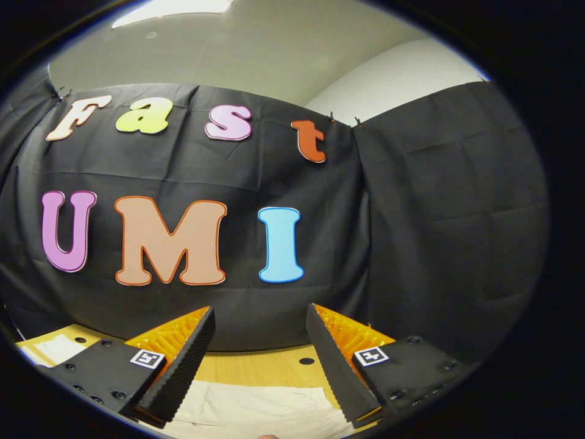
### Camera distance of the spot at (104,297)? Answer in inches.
13.7 inches

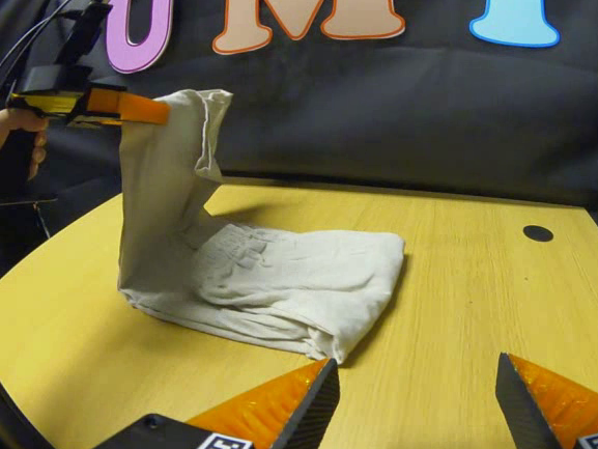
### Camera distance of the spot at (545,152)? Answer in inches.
18.3 inches

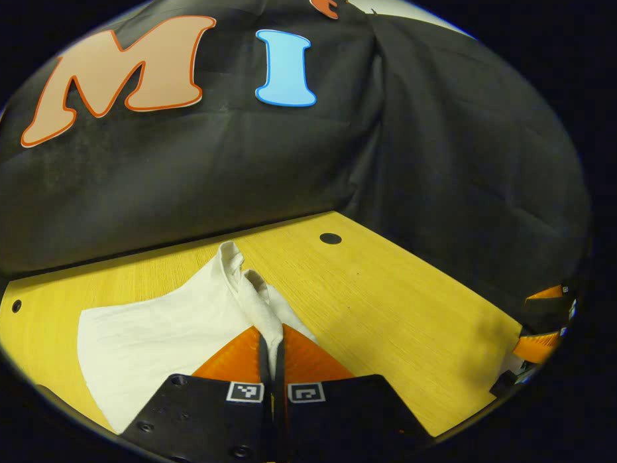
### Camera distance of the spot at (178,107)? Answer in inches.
9.6 inches

